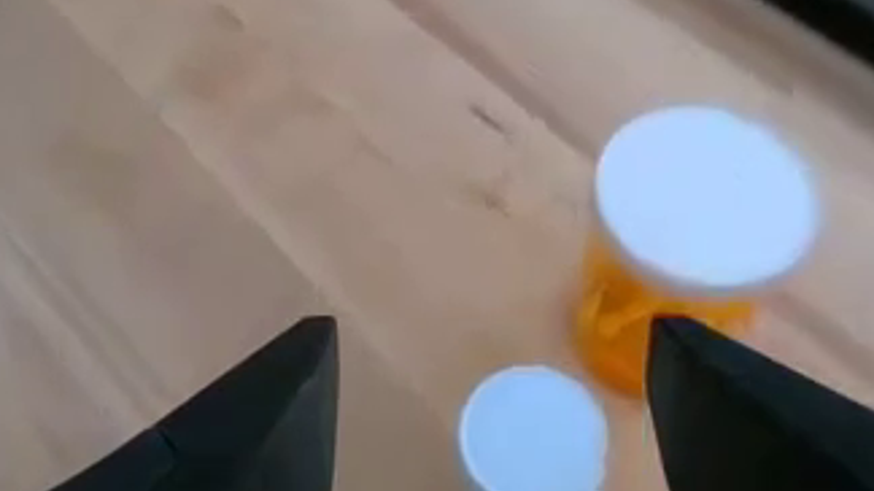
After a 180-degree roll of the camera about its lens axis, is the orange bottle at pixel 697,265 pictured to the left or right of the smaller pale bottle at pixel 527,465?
left

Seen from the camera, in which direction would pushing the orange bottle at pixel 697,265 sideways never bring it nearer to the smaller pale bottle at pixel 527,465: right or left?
right

